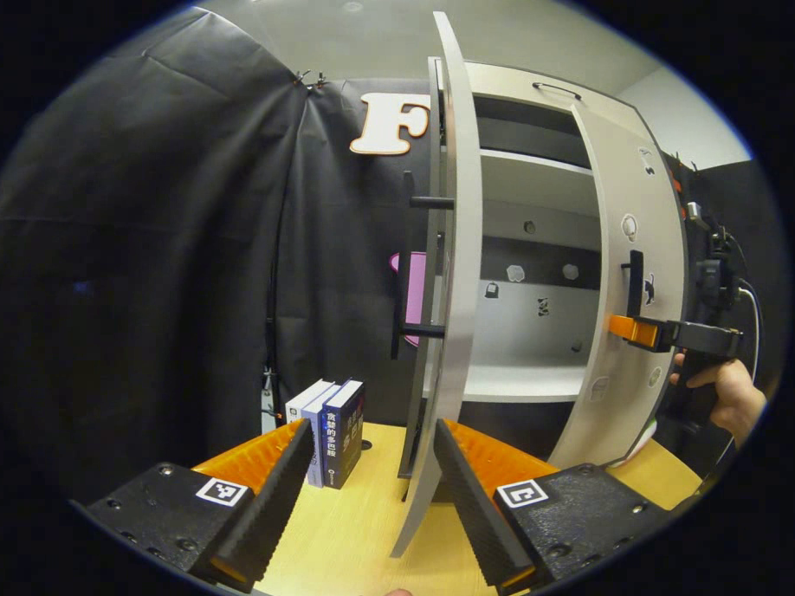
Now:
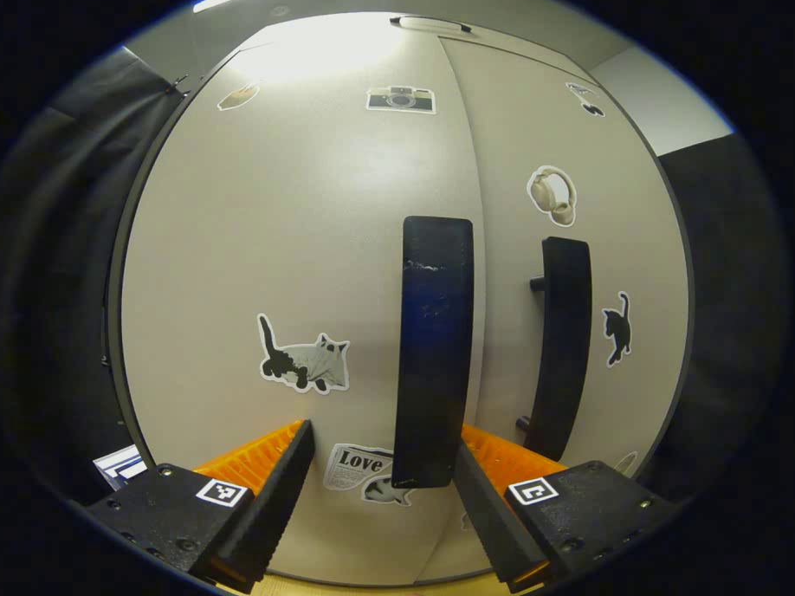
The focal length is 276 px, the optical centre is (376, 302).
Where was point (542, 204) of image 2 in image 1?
[625, 232]
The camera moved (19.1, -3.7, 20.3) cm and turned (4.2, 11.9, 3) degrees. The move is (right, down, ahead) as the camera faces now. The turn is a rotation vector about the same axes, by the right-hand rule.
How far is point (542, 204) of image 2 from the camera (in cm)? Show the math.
Match in image 1: (625, 232)
Lens distortion: too large to triangulate
Depth by eye ≈ 15.2 cm
